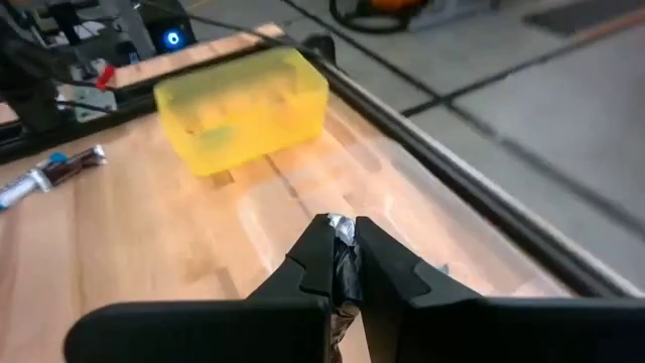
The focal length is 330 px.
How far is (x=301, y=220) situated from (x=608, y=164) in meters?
1.669

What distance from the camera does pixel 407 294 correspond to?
0.200ft

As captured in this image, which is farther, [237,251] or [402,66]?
[402,66]

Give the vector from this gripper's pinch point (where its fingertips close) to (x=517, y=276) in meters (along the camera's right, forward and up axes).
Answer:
(0.150, 0.158, -0.060)

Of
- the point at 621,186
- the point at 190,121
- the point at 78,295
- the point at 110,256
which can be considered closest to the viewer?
the point at 78,295

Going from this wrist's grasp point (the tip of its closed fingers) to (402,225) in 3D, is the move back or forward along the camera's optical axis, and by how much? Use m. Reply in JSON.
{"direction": "forward", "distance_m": 0.202}

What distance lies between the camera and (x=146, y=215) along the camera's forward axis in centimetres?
34.2

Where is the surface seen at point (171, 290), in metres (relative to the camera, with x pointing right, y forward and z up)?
(-0.129, 0.281, -0.095)

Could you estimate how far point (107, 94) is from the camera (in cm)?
47.1

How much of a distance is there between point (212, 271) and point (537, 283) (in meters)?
0.273

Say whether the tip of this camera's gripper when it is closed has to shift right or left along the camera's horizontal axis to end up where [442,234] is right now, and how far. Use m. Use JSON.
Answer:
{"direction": "right", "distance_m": 0.101}

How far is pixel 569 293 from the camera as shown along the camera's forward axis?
0.252m

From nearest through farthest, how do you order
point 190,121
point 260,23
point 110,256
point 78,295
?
point 78,295 < point 110,256 < point 190,121 < point 260,23

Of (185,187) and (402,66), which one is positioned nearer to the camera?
(185,187)

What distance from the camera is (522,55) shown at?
6.880ft

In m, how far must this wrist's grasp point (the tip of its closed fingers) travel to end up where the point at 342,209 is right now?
0.221

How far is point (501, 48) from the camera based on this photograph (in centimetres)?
218.0

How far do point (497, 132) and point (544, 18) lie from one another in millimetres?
1511

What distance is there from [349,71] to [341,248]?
2.157 m

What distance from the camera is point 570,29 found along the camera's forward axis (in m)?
2.291

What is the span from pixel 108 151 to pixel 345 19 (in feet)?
8.681

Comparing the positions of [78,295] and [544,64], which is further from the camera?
[544,64]

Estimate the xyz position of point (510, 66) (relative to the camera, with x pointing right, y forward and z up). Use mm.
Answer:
(1173, 2022, 708)

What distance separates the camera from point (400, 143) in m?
0.385

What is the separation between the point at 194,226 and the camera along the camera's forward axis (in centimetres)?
32.8

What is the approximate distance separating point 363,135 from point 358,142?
15 millimetres

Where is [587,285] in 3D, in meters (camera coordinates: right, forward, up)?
(0.198, 0.242, -0.079)
